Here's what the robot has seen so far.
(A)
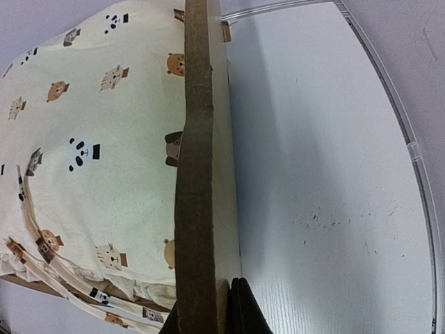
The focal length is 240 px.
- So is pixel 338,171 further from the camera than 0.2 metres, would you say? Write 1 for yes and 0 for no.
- 1
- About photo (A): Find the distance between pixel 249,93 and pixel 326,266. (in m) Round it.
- 0.27 metres.
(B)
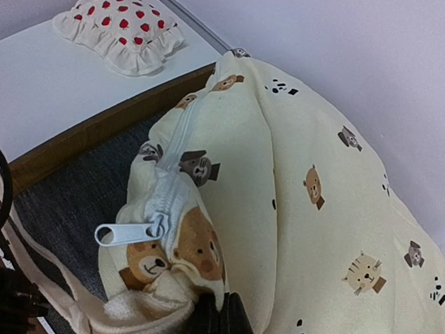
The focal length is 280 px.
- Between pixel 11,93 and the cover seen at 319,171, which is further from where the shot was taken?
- Pixel 11,93.
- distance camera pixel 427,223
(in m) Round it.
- 0.43 metres.
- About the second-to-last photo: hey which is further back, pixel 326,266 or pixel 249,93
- Pixel 249,93.
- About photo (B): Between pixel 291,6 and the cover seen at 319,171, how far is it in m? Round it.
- 0.35 metres.
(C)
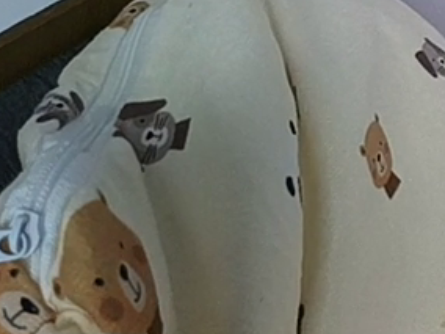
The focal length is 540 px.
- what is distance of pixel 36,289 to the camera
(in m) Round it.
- 0.09 metres.
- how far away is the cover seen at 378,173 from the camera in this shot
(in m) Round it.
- 0.24 metres.
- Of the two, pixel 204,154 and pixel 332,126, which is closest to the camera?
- Pixel 204,154.
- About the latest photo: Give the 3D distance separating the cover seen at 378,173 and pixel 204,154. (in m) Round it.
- 0.09 metres.
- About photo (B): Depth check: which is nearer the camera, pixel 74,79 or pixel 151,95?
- Pixel 151,95.
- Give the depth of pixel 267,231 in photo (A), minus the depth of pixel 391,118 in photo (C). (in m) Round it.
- 0.04 metres.
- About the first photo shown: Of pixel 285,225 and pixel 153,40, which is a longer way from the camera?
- Pixel 285,225.
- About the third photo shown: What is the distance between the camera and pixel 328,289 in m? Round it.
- 0.22 metres.
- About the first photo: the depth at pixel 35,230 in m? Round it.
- 0.21 metres.
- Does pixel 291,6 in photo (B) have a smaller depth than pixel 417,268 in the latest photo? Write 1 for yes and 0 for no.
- 0
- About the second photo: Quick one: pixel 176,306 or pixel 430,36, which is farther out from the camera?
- Pixel 430,36.
